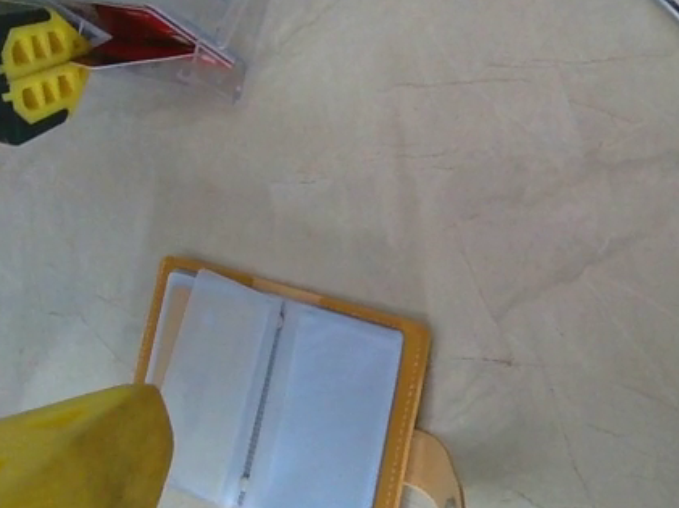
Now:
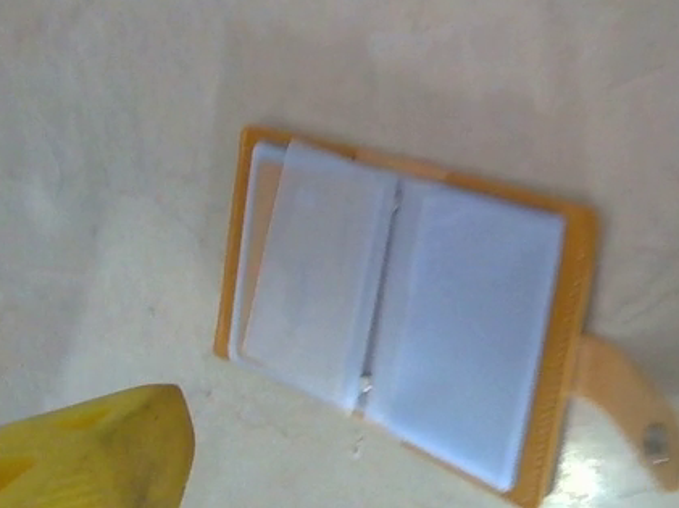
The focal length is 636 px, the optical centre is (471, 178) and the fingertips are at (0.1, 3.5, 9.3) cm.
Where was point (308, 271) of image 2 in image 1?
[205, 382]
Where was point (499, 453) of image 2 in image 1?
out of view
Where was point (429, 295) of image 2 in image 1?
[301, 401]
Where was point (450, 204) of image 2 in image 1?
[321, 322]
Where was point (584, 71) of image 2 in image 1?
[424, 218]
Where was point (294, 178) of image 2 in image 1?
[200, 300]
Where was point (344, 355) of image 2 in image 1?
[228, 459]
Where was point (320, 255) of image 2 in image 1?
[215, 368]
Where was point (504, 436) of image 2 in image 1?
out of view
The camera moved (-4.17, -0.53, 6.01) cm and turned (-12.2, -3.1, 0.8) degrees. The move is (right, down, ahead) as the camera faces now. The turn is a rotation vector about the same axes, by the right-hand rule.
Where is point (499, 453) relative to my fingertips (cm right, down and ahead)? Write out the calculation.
In image 1: out of view, so can't triangulate
Depth ≈ 21.4 cm
Right of the camera ≈ 0.9 cm
Down from the camera ≈ 9.4 cm
Offset = (right, down, depth) - fingertips = (0.9, 9.4, 21.4) - (0.1, 3.5, 9.3) = (0.8, 5.9, 12.1) cm
If I closed now, would that point be between the fingertips? no
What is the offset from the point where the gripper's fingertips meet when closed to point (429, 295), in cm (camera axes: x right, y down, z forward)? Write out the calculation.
In image 1: (301, 401)
Lens distortion: small
Without the rotation = (301, 401) rotated by (12.2, 3.1, -0.8) degrees = (347, 258)
Parallax in x = 347 - 429 = -82 px
Pixels from centre = 347 - 471 = -124 px
Depth = (focal length · move right - pixels from centre · move ahead) / parallax = (636 · (-4.17) - (-124) · 6.01) / (-82) = (-2652.12 - (-745.24)) / (-82) = -1906.88 / (-82) = 23.3 cm
Right of the camera = (x - centre x) · depth / focal length = (429 - 471) · 23.3 / 636 = -1.5 cm
Down from the camera = (y - centre y) · depth / focal length = (295 - 178) · 23.3 / 636 = 4.3 cm
Offset = (right, down, depth) - fingertips = (-1.5, 4.3, 23.3) - (0.1, 3.5, 9.3) = (-1.6, 0.8, 14.0) cm
If I closed now, would that point be between the fingertips? no
